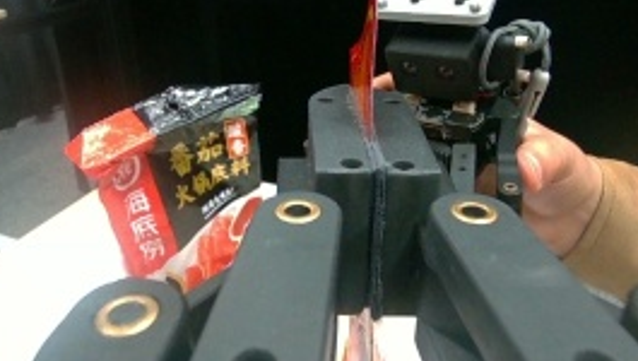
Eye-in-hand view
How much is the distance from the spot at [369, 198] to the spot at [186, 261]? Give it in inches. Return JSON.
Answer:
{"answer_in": 13.6}
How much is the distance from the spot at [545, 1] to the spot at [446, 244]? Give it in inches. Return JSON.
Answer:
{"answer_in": 44.1}
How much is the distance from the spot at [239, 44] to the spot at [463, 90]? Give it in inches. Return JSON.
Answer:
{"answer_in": 47.1}
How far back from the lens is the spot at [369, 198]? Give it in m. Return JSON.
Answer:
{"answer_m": 0.089}
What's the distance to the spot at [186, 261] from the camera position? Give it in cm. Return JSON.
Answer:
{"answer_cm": 41.0}
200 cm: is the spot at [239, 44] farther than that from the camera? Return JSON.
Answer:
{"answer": false}
